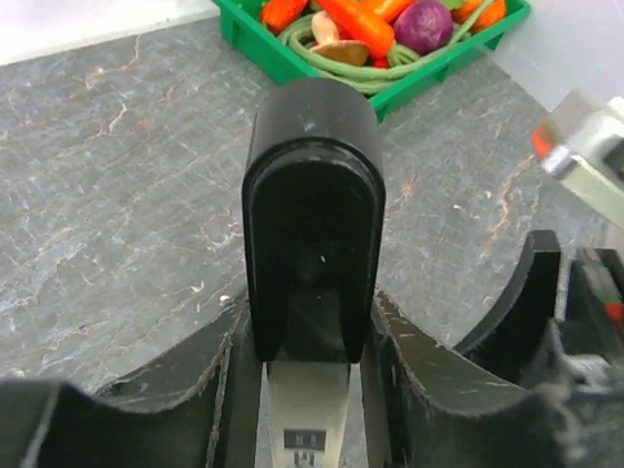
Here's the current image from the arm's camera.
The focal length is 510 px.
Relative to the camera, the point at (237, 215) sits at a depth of 48.9 centimeters.
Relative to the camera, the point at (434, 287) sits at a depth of 48.5 centimeters.
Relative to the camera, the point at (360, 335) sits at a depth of 11.8 centimeters.
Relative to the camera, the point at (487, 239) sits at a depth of 52.9 centimeters.
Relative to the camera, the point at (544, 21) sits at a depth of 67.2 centimeters.
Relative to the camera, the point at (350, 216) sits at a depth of 9.9 centimeters.
